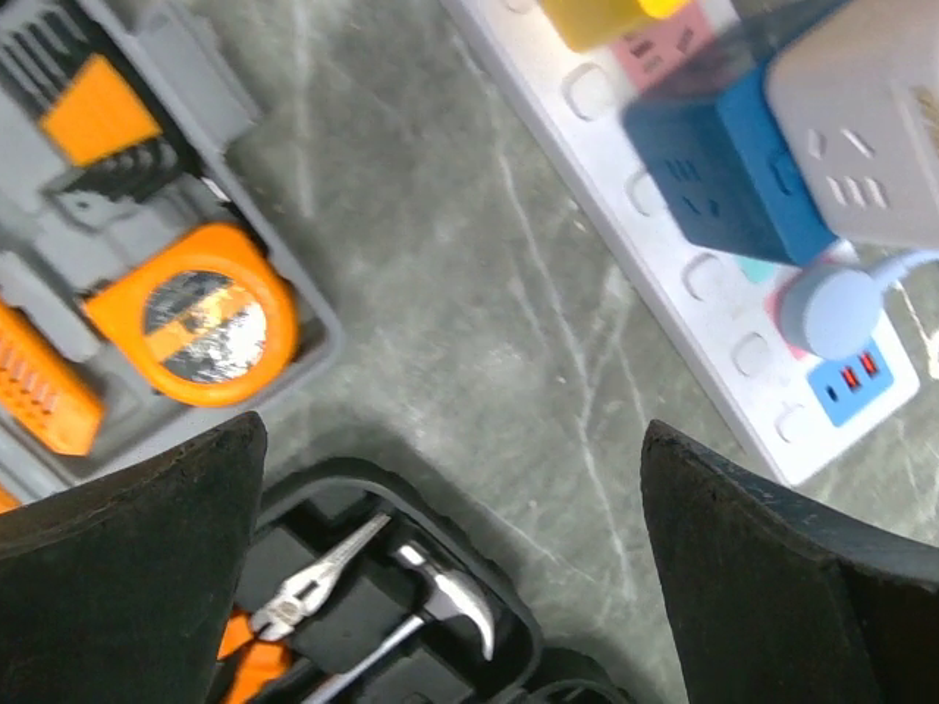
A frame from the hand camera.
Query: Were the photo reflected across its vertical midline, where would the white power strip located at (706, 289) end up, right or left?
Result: left
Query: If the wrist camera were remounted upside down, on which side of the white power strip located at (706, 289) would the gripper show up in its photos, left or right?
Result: right
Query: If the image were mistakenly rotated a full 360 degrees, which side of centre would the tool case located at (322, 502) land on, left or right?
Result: left
